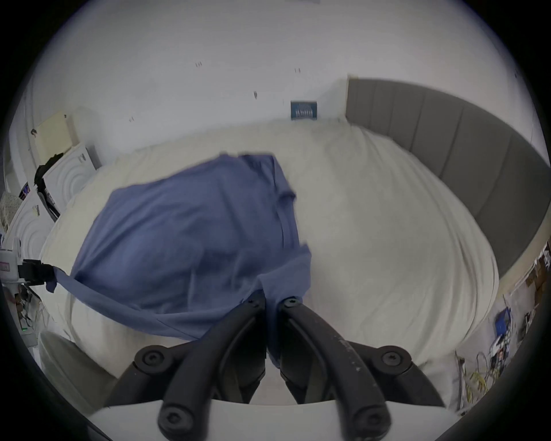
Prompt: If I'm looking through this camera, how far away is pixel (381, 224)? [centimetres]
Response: 26.0 cm

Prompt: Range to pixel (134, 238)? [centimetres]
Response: 26.7 cm

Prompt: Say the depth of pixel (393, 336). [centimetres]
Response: 13.8 cm

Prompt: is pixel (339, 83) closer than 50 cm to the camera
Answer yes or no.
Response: no

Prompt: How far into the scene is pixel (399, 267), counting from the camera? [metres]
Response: 0.202 m

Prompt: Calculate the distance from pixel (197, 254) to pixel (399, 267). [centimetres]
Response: 32.0 cm

